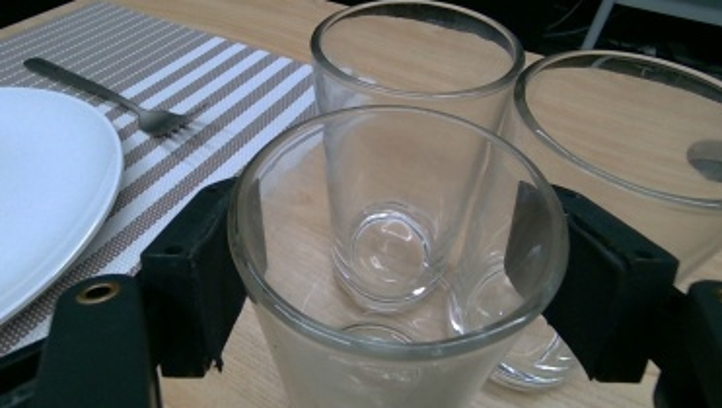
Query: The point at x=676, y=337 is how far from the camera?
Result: 69 millimeters
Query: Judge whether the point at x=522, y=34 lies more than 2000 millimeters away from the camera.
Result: Nope
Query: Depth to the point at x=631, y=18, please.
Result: 1684 millimeters
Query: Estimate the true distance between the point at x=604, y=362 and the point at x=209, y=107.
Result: 270 millimeters
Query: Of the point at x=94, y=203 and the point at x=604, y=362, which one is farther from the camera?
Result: The point at x=94, y=203
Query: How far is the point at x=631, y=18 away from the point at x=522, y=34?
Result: 582 millimeters
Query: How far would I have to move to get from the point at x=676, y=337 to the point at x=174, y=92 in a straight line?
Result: 308 millimeters
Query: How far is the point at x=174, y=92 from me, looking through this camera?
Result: 295 millimeters
